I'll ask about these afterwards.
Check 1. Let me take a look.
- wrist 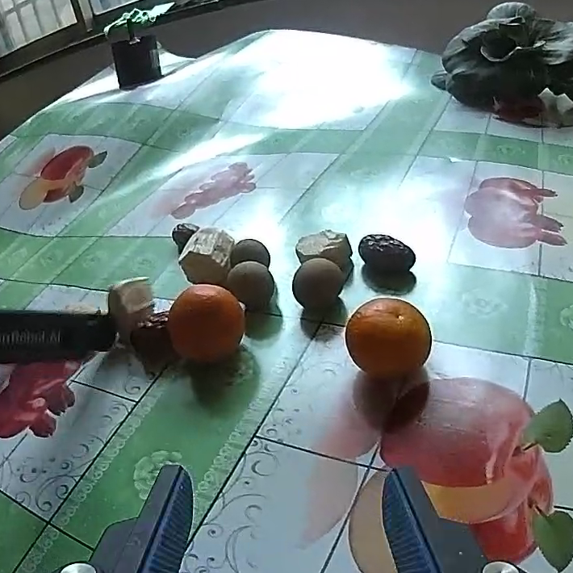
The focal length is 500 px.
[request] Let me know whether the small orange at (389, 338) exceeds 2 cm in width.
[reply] yes
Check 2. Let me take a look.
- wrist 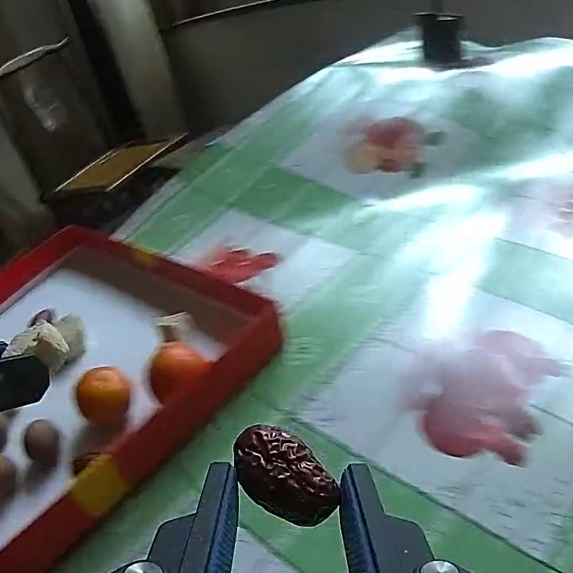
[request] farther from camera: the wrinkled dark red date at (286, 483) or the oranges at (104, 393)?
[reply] the oranges
